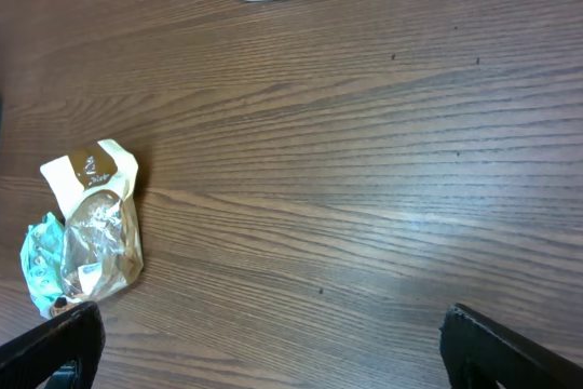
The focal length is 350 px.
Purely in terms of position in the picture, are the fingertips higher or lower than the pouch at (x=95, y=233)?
lower

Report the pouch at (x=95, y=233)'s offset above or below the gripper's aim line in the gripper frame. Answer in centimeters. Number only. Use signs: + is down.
13.0

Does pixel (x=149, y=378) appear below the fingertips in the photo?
yes

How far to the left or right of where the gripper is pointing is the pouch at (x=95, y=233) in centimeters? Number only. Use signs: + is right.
-19.5

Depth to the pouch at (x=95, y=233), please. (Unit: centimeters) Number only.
38.6

